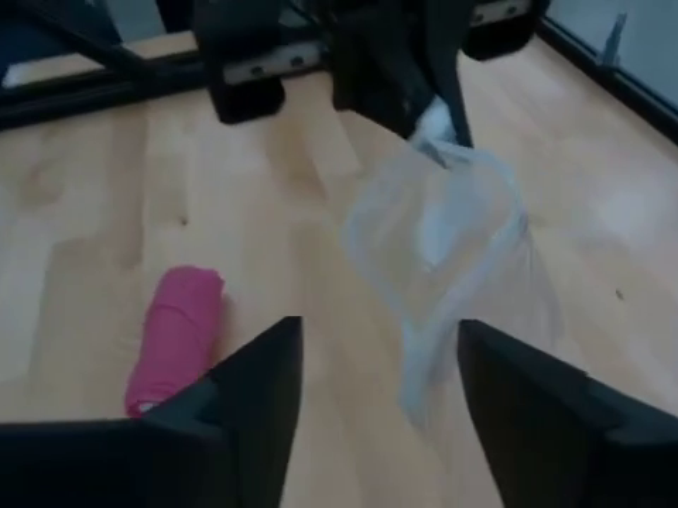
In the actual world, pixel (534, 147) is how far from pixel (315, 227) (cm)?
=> 24 centimetres.
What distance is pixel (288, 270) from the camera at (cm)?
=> 38 centimetres.
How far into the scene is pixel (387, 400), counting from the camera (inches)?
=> 12 inches.
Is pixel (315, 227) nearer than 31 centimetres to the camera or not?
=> No.
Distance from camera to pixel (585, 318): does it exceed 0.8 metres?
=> No.
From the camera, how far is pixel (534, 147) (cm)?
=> 46 centimetres.
